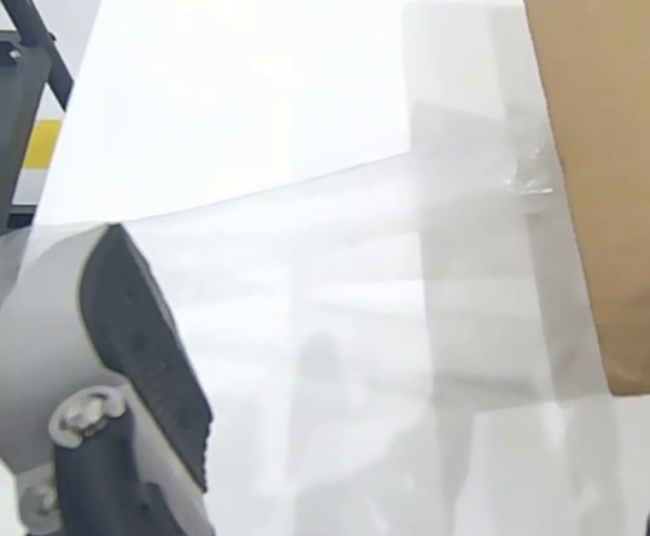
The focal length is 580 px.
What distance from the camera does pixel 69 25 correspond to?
115.5 cm

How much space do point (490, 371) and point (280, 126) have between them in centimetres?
15.0

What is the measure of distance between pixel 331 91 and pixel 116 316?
0.215 metres

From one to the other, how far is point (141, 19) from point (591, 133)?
24.9 centimetres

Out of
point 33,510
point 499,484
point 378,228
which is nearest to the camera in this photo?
point 33,510

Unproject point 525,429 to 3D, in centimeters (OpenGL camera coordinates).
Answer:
(7.9, -6.4, -22.1)

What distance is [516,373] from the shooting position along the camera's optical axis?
23.0cm

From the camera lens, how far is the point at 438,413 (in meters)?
0.225

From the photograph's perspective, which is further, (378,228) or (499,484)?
(378,228)

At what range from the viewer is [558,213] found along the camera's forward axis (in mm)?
261

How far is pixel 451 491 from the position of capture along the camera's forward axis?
0.213m

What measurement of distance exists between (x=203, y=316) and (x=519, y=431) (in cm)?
13.3

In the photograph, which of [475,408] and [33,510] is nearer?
[33,510]

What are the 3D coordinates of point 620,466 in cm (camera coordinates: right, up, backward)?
(11.6, -7.9, -21.4)

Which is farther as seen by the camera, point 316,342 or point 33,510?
point 316,342

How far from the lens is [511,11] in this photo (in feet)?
1.038

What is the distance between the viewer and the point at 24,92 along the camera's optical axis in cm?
58.9

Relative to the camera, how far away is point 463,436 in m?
0.221

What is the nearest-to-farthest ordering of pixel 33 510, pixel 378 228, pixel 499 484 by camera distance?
pixel 33 510 < pixel 499 484 < pixel 378 228

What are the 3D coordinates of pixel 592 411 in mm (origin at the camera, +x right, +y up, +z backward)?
(109, -59, -223)

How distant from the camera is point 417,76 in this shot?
29.5 cm

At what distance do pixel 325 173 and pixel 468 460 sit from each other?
140 millimetres

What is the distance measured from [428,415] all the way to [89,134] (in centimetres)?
19.4
